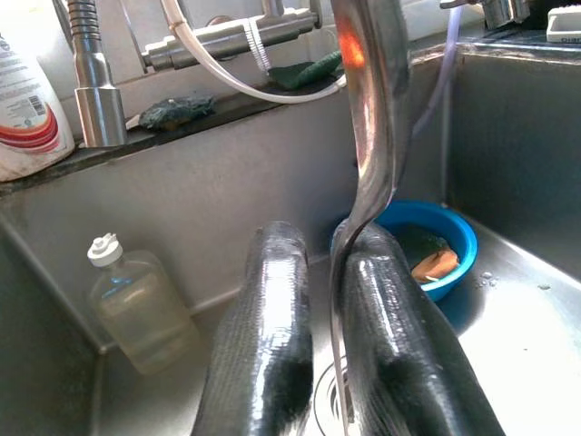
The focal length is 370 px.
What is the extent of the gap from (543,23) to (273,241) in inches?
18.14

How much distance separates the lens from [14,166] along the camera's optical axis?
327mm

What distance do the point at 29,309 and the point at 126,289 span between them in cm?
8.5

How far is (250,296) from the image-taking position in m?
0.065

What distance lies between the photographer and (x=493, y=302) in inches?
15.24

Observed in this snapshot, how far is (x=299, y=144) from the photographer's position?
0.415m

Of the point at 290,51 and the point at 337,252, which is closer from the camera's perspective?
the point at 337,252

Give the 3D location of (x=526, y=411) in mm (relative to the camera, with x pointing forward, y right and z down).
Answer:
(296, 189, 159)

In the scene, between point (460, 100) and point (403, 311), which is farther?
point (460, 100)

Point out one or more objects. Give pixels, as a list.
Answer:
- metal spoon (372, 137)

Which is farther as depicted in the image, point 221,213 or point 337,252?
point 221,213

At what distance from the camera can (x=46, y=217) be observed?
351mm

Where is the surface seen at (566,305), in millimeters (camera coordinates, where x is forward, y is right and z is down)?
(367, 275, 90)

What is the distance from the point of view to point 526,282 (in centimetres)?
39.8

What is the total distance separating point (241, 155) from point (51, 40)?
212mm

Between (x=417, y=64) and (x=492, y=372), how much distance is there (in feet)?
1.095

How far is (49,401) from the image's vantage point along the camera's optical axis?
1.024 ft

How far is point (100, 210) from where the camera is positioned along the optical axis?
0.366 m
